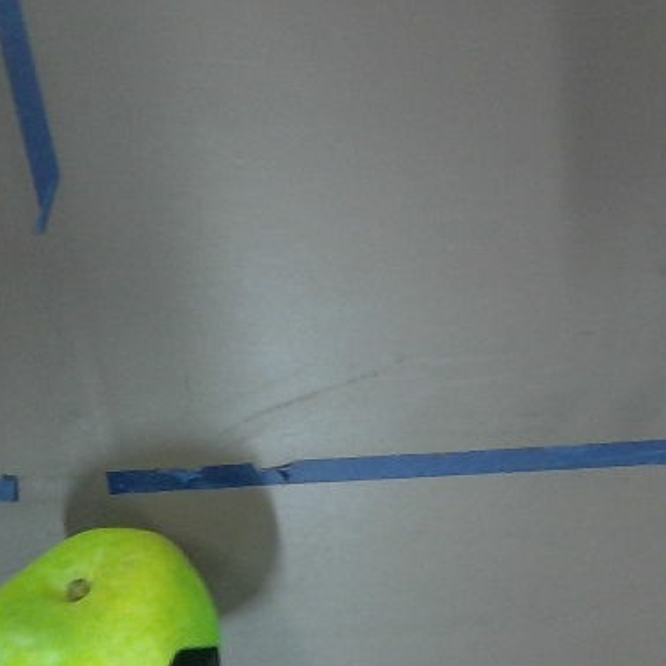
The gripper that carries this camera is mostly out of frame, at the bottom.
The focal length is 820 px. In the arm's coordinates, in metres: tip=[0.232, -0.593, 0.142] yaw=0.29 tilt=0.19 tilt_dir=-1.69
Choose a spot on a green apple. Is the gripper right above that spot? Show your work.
Green apple: at (78, 638)
Where the gripper would land: (468, 413)
Error right in the image ≈ -0.126 m
Error up in the image ≈ -0.055 m
Image right, in the arm's axes = (cos(yaw), sin(yaw)) = (cos(0.29), sin(0.29)) = (0.958, 0.286)
Image up, in the arm's axes = (-sin(yaw), cos(yaw)) = (-0.286, 0.958)
Move = error right · image right + error up · image up = -0.126 · (0.958, 0.286) + (-0.055) · (-0.286, 0.958) = (-0.105, -0.089) m
Goal = tip + move = (0.232, -0.593) + (-0.105, -0.089) = (0.127, -0.682) m
Length of the move = √((-0.105)² + (-0.089)²) = 0.138 m
Lined up (within 0.02 m)? 0.138 ≥ 0.02, so no
